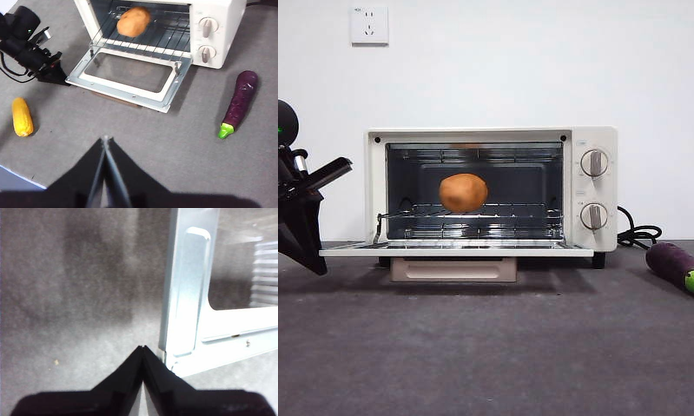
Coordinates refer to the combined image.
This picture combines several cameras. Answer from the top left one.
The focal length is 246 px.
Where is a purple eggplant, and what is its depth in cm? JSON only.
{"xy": [240, 100], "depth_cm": 50.7}
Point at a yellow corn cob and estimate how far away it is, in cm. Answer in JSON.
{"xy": [22, 117], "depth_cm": 64.3}
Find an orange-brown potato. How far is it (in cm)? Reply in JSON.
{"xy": [133, 21], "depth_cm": 59.3}
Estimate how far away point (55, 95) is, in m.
0.708
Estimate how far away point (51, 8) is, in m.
0.972
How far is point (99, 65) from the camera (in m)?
0.730
